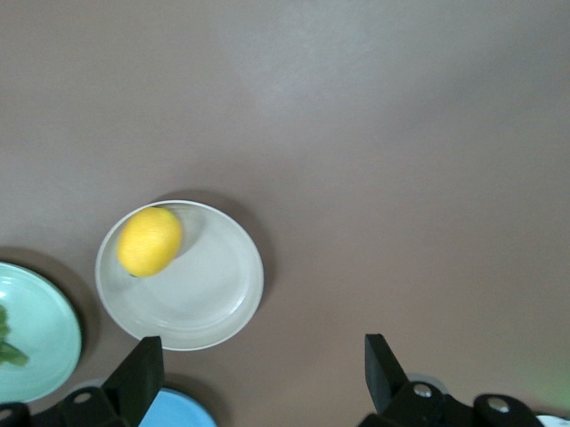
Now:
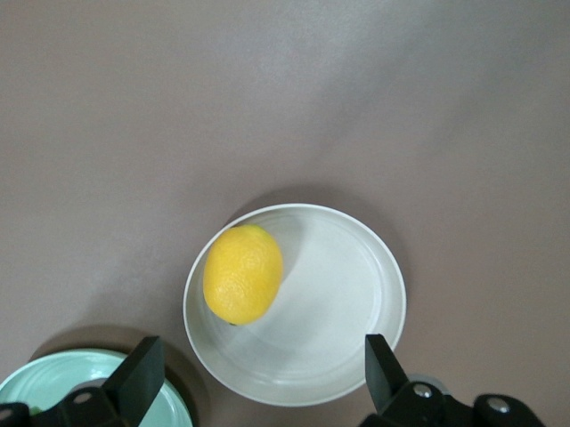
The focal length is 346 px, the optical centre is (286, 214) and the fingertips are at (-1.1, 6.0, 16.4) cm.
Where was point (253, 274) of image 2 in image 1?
[154, 243]
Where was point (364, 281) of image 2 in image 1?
[238, 272]
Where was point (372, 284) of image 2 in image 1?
[243, 276]
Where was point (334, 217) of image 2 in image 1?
[229, 222]
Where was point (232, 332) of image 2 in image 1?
[131, 281]
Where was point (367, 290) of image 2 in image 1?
[239, 279]
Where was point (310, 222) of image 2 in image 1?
[211, 220]
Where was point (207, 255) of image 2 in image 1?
[126, 221]
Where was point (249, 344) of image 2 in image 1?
[142, 294]
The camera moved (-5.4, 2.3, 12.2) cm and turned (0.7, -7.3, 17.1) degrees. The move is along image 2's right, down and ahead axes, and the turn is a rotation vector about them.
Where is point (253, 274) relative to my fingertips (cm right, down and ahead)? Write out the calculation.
Same point in image 1: (154, 243)
Lens distortion: small
Without the rotation = (154, 243) rotated by (-0.7, 7.3, -17.1) degrees = (216, 276)
Disparity in x = 216 - 253 = -37 px
Pixels from centre = 216 - 286 = -70 px
Depth = (focal length · move right - pixels from centre · move ahead) / disparity = (346 · (-5.4) - (-70) · 12.2) / (-37) = (-1868.4 - (-854)) / (-37) = -1014.4 / (-37) = 27.4 cm
Right of the camera = (x - centre x) · depth / focal length = (253 - 286) · 27.4 / 346 = -2.6 cm
Down from the camera = (y - centre y) · depth / focal length = (274 - 214) · 27.4 / 346 = 4.8 cm
Offset = (right, down, depth) - fingertips = (-2.6, 4.8, 27.4) - (-1.1, 6.0, 16.4) = (-1.5, -1.2, 11.0) cm
Would the fingertips close on that exact spot? no
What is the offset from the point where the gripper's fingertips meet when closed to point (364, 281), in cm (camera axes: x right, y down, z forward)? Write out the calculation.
Same point in image 1: (238, 272)
Lens distortion: small
Without the rotation = (238, 272) rotated by (-0.7, 7.3, -17.1) degrees = (301, 281)
Disparity in x = 301 - 364 = -63 px
Pixels from centre = 301 - 286 = 15 px
Depth = (focal length · move right - pixels from centre · move ahead) / disparity = (346 · (-5.4) - 15 · 12.2) / (-63) = (-1868.4 - 183) / (-63) = -2051.4 / (-63) = 32.6 cm
Right of the camera = (x - centre x) · depth / focal length = (364 - 286) · 32.6 / 346 = 7.3 cm
Down from the camera = (y - centre y) · depth / focal length = (281 - 214) · 32.6 / 346 = 6.3 cm
Offset = (right, down, depth) - fingertips = (7.3, 6.3, 32.6) - (-1.1, 6.0, 16.4) = (8.4, 0.3, 16.2) cm
Would the fingertips close on that exact spot? no
